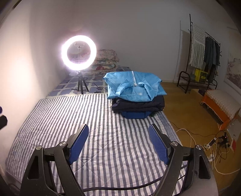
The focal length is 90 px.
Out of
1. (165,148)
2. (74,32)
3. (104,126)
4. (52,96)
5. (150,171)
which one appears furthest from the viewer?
(74,32)

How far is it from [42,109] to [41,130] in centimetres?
22.8

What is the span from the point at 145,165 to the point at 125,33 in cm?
161.0

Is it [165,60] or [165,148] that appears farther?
[165,60]

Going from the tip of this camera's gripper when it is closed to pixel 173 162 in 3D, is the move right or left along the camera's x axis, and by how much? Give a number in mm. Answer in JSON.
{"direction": "right", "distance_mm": 41}

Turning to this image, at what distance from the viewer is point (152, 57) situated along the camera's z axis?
1456 millimetres

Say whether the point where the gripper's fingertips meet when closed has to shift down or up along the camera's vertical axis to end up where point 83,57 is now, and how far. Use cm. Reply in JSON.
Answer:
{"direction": "up", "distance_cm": 34.9}

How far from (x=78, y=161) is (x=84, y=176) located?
0.059 m

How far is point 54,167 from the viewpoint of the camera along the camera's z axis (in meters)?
0.206

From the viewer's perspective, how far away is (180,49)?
1.353 m

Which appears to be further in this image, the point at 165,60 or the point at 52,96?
the point at 165,60

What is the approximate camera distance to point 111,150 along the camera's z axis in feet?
0.984

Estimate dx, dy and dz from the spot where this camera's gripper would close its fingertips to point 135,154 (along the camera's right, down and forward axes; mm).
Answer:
(55, 153, 152)

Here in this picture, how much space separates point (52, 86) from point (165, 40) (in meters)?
1.899

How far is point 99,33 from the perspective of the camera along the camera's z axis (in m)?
1.173

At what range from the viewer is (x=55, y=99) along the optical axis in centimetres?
61.0

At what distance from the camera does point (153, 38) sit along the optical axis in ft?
4.162

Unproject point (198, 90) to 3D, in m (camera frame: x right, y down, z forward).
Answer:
(1.421, -0.166, 1.198)

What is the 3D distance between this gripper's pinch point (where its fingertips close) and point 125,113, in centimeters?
32.0

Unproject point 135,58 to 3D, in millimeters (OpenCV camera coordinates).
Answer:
(280, -700, 1455)

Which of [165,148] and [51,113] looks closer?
[165,148]

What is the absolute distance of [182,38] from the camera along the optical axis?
1.220m

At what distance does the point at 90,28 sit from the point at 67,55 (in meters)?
0.982

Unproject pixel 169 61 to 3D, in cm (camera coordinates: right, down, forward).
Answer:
(98.4, -74.5, 150.3)

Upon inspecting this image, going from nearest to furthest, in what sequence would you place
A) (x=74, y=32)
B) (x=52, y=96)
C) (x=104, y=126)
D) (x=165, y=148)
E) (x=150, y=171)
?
(x=165, y=148) → (x=150, y=171) → (x=104, y=126) → (x=52, y=96) → (x=74, y=32)

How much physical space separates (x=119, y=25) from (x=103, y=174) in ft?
5.550

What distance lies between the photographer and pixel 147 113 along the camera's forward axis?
44.2cm
